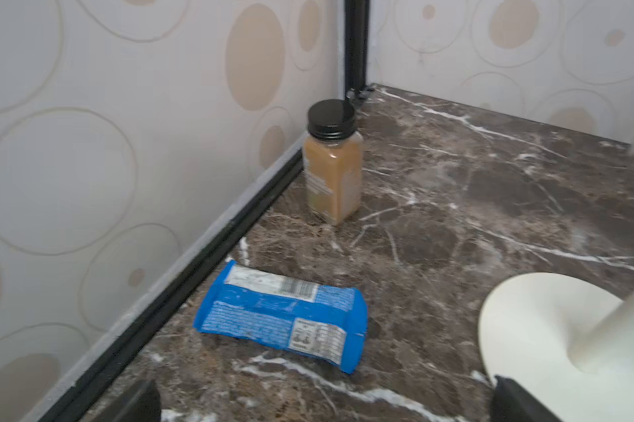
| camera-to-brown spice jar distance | 284 mm |
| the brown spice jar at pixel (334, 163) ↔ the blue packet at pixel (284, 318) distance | 124 mm |
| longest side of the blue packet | 134 mm |
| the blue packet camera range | 258 mm |
